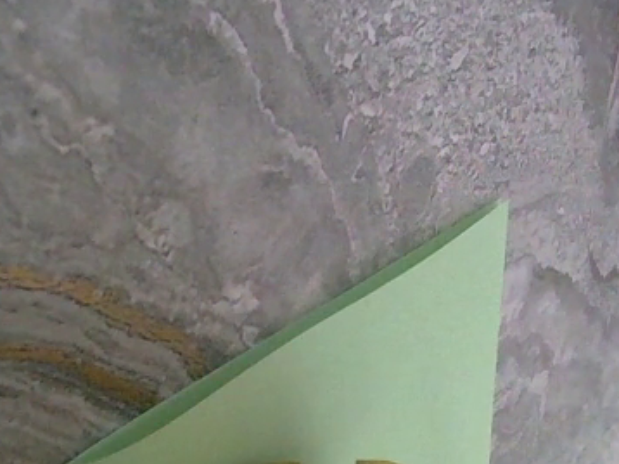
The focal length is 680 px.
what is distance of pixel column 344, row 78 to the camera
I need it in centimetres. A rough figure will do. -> 9 centimeters
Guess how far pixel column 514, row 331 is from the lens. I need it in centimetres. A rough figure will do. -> 16 centimeters
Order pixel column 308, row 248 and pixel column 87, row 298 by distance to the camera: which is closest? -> Pixel column 87, row 298
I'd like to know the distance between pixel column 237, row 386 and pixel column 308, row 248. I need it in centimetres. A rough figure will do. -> 2 centimeters
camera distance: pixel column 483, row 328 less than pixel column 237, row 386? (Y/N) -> N
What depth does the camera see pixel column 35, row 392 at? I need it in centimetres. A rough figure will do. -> 6 centimeters
